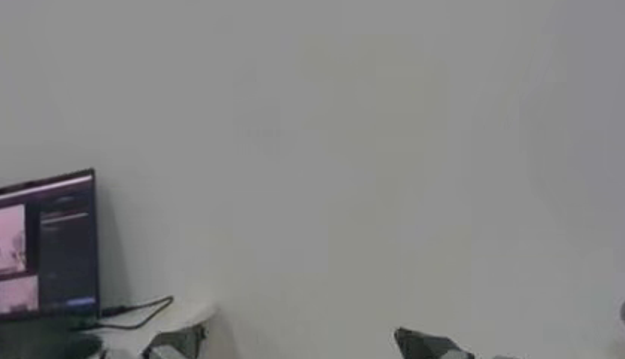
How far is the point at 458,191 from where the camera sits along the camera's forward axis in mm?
713

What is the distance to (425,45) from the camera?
0.734 metres

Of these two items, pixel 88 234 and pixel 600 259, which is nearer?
pixel 600 259

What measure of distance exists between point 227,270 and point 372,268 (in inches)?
9.17

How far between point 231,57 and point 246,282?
0.362 metres

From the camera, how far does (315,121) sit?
2.510ft

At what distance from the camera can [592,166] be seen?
0.676 meters

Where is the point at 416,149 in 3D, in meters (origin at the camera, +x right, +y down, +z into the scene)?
(0.149, -0.041, 0.729)

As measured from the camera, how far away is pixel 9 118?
2.954 ft

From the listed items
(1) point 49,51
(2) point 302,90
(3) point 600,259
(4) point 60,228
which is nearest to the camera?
(3) point 600,259

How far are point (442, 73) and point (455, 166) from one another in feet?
0.435

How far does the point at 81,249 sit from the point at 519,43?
2.454 feet

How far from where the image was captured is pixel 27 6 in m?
0.898

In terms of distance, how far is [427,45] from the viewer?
734mm

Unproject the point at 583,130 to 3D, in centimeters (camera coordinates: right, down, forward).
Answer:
(35.8, -6.3, 68.1)

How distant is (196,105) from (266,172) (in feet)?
0.544

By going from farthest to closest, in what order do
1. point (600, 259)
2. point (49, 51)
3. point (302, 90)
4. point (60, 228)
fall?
point (49, 51) → point (60, 228) → point (302, 90) → point (600, 259)

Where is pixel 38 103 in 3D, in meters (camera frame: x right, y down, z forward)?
(-0.507, -0.140, 0.888)

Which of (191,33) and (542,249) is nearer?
(542,249)

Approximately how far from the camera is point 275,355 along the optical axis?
759mm

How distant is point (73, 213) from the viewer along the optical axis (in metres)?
0.827

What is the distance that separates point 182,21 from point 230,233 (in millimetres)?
359
